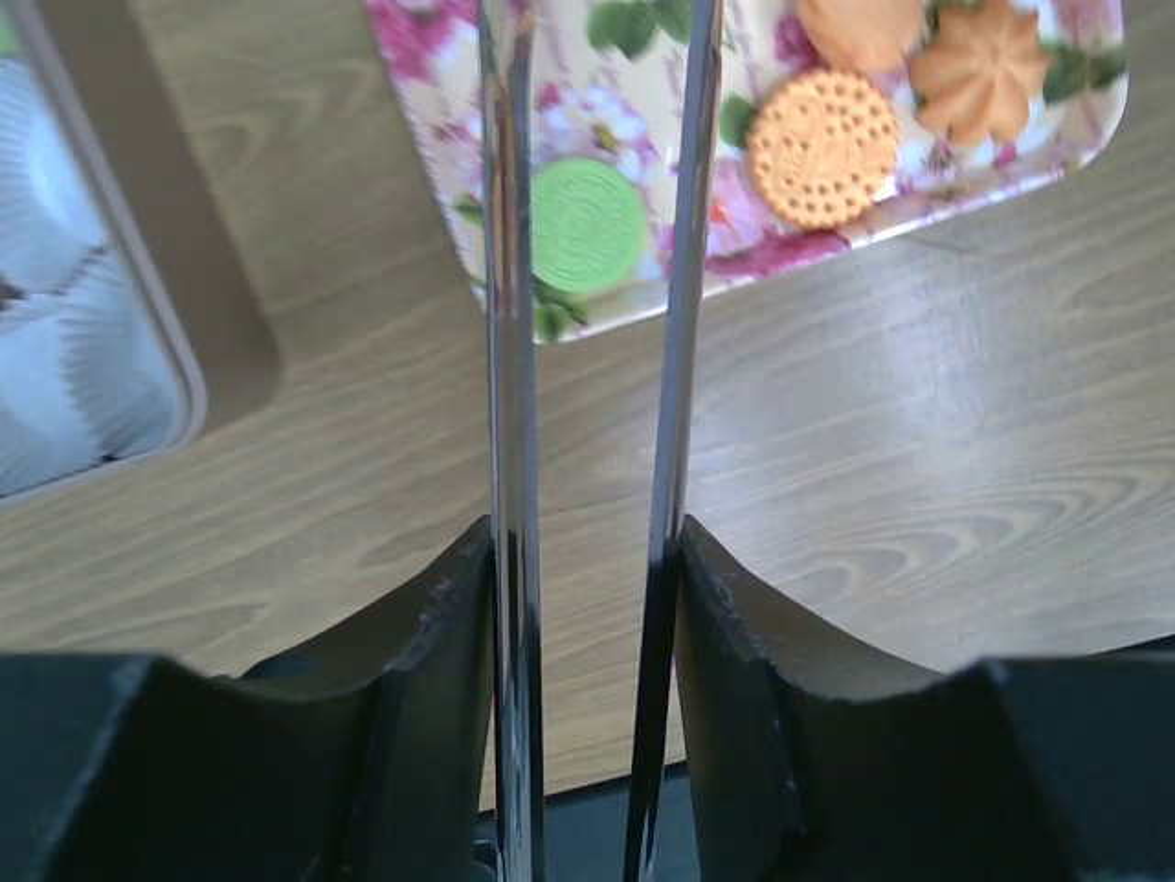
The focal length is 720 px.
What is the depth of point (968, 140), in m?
0.230
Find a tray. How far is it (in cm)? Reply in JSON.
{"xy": [753, 228], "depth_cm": 24.7}
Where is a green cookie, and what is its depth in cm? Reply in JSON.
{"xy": [588, 226], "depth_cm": 24.2}
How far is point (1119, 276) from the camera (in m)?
0.248
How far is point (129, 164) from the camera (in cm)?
21.7
